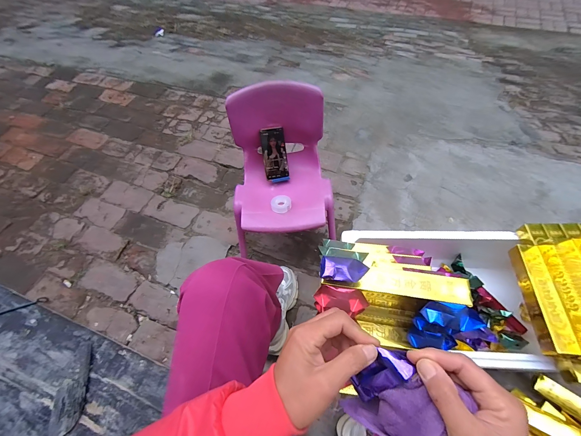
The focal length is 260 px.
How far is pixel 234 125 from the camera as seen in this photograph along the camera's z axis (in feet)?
2.48

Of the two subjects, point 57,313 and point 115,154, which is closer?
point 57,313

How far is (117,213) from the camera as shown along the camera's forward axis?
1109mm

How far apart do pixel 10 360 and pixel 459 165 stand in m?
1.73

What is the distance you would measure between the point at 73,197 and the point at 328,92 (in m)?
1.33

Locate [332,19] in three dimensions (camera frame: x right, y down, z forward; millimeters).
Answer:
(353, -1678, 2189)

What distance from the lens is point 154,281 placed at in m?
0.95

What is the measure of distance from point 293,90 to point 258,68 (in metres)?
1.01

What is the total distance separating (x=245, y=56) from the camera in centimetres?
168.5

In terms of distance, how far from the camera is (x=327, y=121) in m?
1.27

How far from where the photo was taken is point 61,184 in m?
1.22

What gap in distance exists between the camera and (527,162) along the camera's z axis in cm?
101.5

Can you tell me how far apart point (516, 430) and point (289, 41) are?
2.21 meters

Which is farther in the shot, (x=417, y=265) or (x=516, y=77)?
(x=516, y=77)

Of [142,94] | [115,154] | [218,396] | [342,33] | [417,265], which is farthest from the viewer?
[342,33]

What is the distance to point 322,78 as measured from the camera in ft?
4.83

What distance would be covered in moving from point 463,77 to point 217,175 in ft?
4.80

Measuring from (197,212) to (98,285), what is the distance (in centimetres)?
44.1

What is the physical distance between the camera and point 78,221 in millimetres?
1107

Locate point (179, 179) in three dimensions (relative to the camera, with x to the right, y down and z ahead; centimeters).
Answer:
(-50.2, -17.5, 117.2)

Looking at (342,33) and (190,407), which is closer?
(190,407)

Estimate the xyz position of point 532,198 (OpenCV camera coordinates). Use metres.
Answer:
(0.858, -0.069, 0.920)

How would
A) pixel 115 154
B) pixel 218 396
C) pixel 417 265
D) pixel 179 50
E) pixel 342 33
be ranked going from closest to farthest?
pixel 218 396 → pixel 417 265 → pixel 115 154 → pixel 179 50 → pixel 342 33
